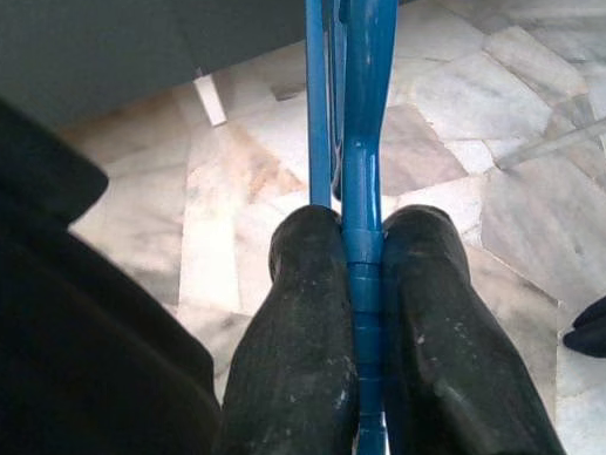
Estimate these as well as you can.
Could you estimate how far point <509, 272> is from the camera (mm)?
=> 818 mm
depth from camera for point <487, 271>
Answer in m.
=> 0.824 m
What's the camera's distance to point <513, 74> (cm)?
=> 107.6 cm
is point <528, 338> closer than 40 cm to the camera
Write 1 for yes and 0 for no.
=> 0
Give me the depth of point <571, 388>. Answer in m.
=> 0.705 m
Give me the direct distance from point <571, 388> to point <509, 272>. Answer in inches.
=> 8.1 in
